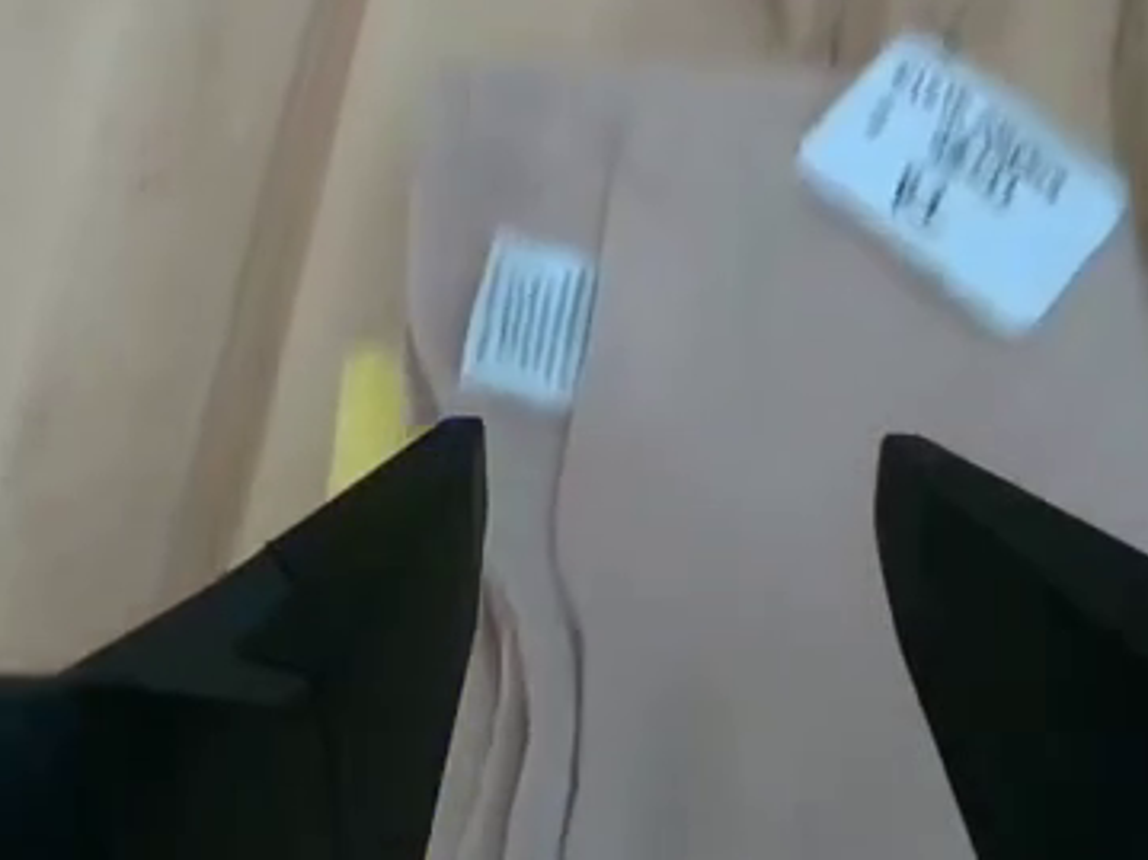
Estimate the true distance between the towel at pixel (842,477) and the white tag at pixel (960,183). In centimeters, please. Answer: 5.6 centimetres
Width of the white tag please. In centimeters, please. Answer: 5.0 centimetres
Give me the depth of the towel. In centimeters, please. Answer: 16.8 centimetres
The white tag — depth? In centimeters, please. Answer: 18.0 centimetres
